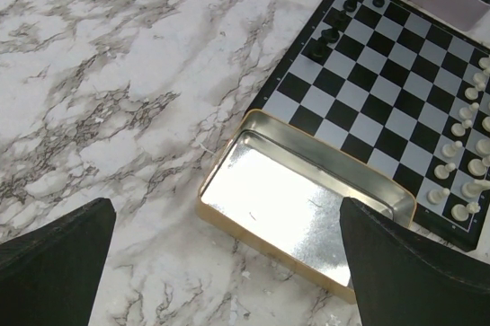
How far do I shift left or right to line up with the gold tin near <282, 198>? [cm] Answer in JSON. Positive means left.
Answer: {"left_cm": -4.8}
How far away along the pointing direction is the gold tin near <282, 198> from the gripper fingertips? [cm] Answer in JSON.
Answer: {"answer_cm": 14.9}
